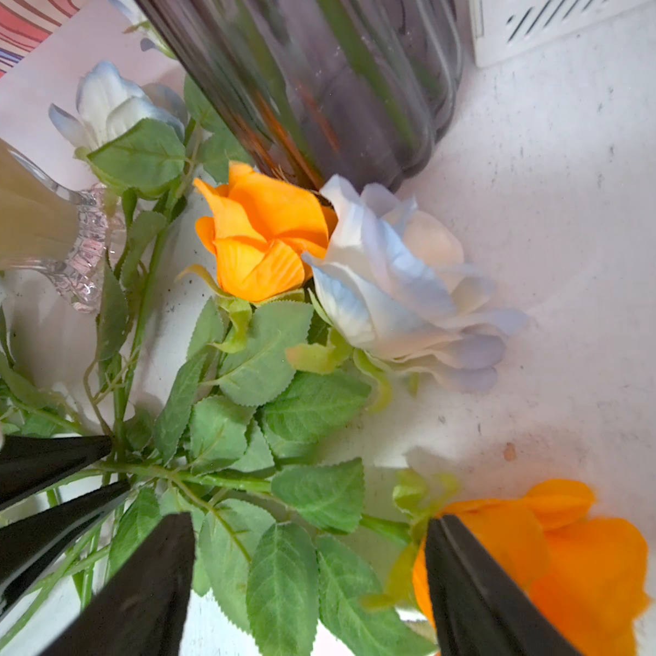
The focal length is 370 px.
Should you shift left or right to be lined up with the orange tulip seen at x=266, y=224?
Left!

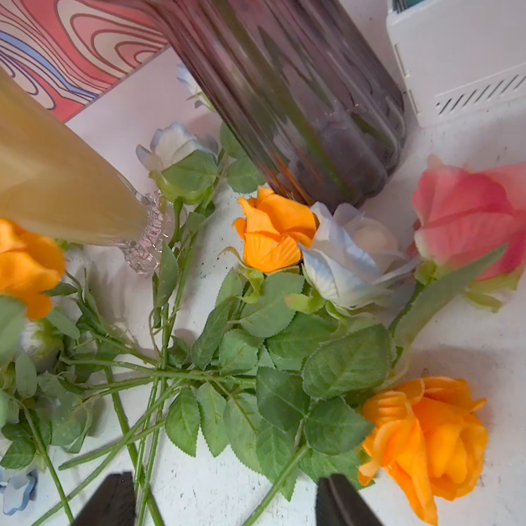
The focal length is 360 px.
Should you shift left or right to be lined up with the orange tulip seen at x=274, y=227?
Right!

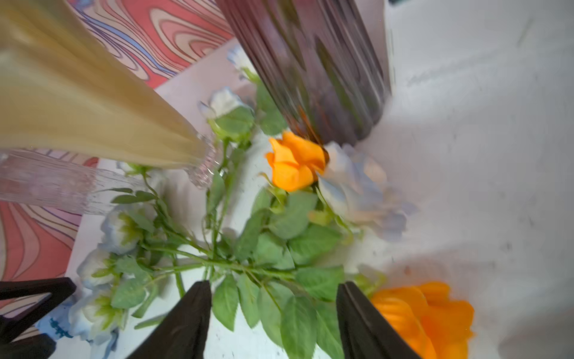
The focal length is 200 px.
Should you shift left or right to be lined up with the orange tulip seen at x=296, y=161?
Right!

